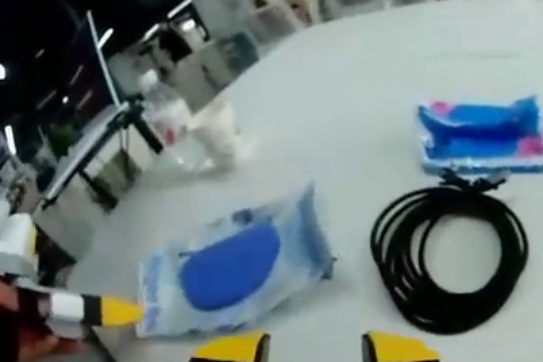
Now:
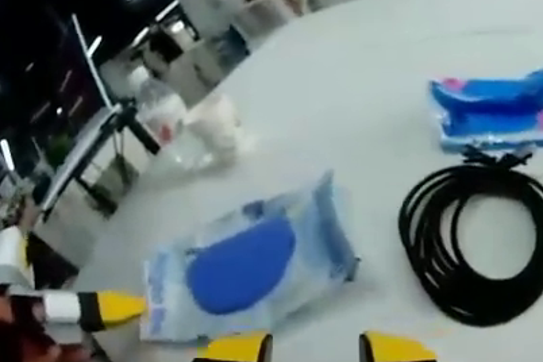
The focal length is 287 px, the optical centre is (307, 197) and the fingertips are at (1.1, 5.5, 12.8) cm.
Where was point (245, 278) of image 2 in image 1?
[233, 278]
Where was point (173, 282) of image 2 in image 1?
[167, 283]
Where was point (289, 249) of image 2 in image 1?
[274, 252]
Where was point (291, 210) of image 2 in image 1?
[276, 218]
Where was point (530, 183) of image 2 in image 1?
[499, 206]
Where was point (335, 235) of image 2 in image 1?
[315, 238]
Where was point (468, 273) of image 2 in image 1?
[432, 287]
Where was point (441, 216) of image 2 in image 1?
[412, 234]
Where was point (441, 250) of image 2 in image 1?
[409, 266]
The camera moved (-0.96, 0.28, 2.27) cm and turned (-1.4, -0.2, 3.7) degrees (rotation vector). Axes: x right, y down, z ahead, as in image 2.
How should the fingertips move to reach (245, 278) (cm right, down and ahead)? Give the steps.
In image 1: (233, 278)
Lens distortion: small
Without the rotation = (233, 278) rotated by (1.4, 0.2, -3.7) degrees = (240, 275)
Disparity in x = 240 - 245 = -5 px, too small to triangulate
Depth by eye ≈ 21.4 cm
Right of the camera ≈ -4.9 cm
Down from the camera ≈ 6.4 cm
From the fingertips = (right, down, depth) - fingertips = (-4.9, 6.4, 21.4) - (1.1, 5.5, 12.8) = (-6.0, 0.9, 8.6) cm
Is that point where the fingertips would close? no
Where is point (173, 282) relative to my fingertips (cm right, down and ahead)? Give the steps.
In image 1: (167, 283)
Lens distortion: too large to triangulate
Depth by eye ≈ 24.7 cm
Right of the camera ≈ -13.0 cm
Down from the camera ≈ 8.3 cm
From the fingertips = (right, down, depth) - fingertips = (-13.0, 8.3, 24.7) - (1.1, 5.5, 12.8) = (-14.1, 2.8, 11.9) cm
Is that point where the fingertips would close? no
